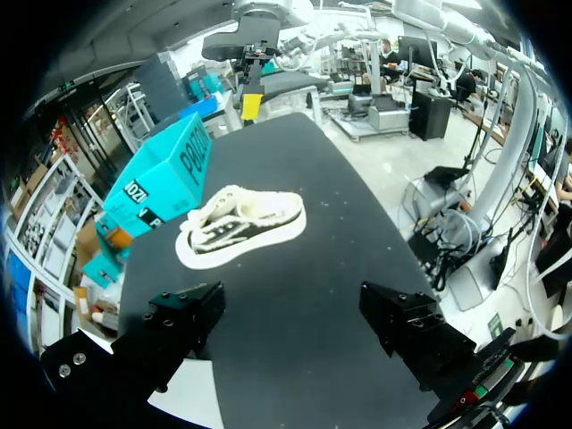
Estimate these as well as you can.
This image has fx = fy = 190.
the spot at pixel <215, 87> z distance from camera = 1464 mm
nearer of the spot at pixel <239, 316> and the spot at pixel <222, 263> = the spot at pixel <239, 316>
the spot at pixel <201, 215> depth value = 307 mm
the spot at pixel <136, 176> camera range = 502 mm
